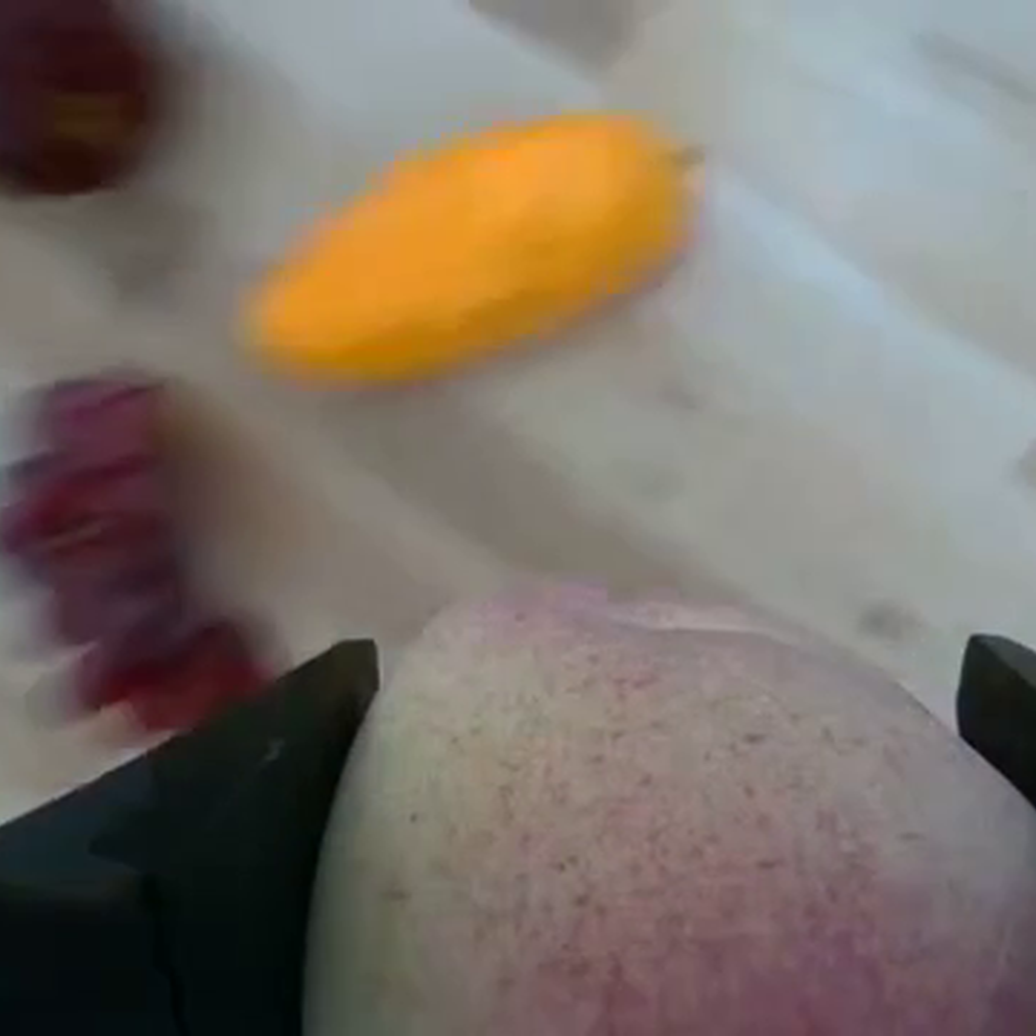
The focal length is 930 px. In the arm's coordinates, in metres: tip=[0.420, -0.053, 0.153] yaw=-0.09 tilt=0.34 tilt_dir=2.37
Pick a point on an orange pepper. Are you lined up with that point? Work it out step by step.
Orange pepper: pixel (476, 246)
Where the gripper would land: (656, 681)
Error right in the picture ~ -0.062 m
Error up in the picture ~ 0.066 m
Picture right, in the arm's axes = (cos(yaw), sin(yaw)) = (cos(-0.09), sin(-0.09)) = (0.996, -0.090)
Picture up, in the arm's axes = (-sin(yaw), cos(yaw)) = (0.090, 0.996)
Move = error right * picture right + error up * picture up = -0.062 * (0.996, -0.090) + 0.066 * (0.090, 0.996) = (-0.056, 0.071) m
Goal = tip + move = (0.420, -0.053) + (-0.056, 0.071) = (0.364, 0.018) m
Length of the move = sqrt((-0.056)**2 + 0.071**2) = 0.090 m
Lined up (within 0.02 m)? 0.090 >= 0.02, so no
